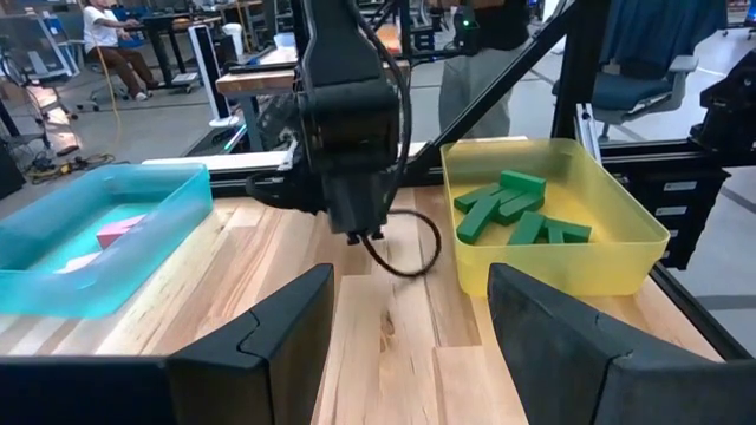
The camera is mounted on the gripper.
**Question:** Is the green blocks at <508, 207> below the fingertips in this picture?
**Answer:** no

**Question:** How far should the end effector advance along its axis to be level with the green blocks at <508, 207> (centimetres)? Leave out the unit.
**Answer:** 36.9

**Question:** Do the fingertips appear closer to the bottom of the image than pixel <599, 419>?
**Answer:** no

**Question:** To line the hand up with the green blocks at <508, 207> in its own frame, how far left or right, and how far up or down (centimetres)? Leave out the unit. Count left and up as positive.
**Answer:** -15.3, -10.2

